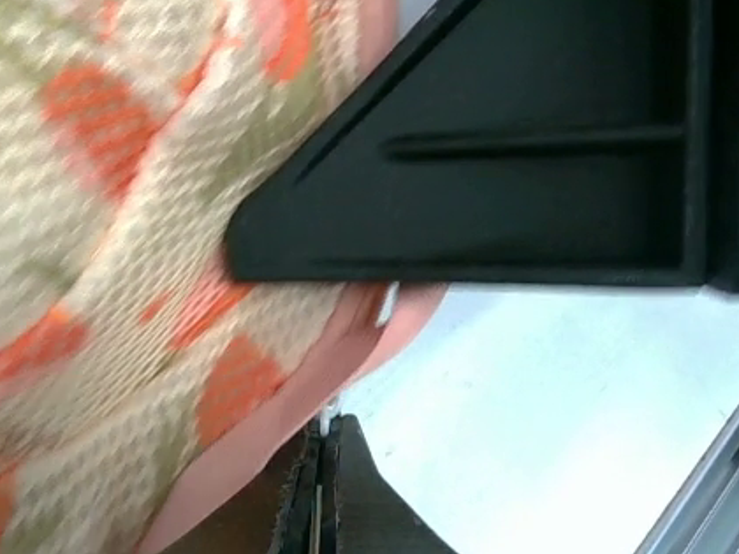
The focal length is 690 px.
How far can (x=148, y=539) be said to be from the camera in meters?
0.125

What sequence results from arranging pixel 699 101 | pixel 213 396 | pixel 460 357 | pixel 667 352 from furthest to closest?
pixel 667 352 → pixel 460 357 → pixel 213 396 → pixel 699 101

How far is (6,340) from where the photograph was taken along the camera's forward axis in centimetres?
9.8

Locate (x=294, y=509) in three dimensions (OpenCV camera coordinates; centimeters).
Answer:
(-1.0, 3.1, 9.1)

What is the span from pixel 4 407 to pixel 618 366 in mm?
201

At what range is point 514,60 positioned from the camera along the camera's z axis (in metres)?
0.114

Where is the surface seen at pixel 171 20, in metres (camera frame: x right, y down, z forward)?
(-0.031, -0.040, 0.109)

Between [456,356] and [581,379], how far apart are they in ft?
0.187

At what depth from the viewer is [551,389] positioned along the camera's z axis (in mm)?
223

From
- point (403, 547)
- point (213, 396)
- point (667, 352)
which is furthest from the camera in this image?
point (667, 352)

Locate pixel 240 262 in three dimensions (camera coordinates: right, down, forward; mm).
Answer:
(-24, -2, 126)

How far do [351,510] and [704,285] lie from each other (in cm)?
6.1

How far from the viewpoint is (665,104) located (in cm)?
10.8

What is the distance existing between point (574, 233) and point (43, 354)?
0.282 feet

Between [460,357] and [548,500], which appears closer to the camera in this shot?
[460,357]

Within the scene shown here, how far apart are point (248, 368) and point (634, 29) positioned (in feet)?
0.293

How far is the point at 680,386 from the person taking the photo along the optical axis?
26.3 centimetres

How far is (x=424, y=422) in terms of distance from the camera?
0.638ft

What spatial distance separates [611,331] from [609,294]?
1.3cm

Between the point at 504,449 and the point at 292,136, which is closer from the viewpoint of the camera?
the point at 292,136

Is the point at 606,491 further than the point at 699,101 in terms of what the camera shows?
Yes

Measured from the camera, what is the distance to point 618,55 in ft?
0.364

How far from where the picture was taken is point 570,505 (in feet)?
0.753
